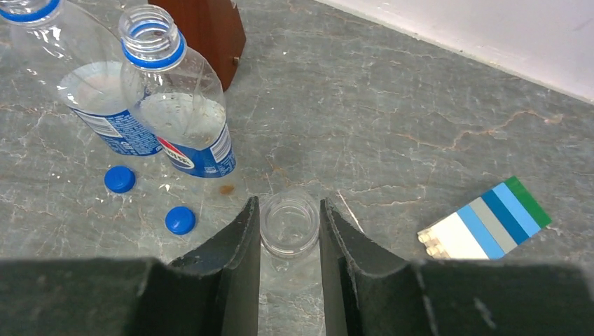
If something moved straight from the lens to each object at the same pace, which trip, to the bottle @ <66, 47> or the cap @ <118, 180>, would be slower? The cap.
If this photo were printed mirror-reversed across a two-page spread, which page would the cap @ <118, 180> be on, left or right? Right.
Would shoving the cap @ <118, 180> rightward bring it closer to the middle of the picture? Yes.
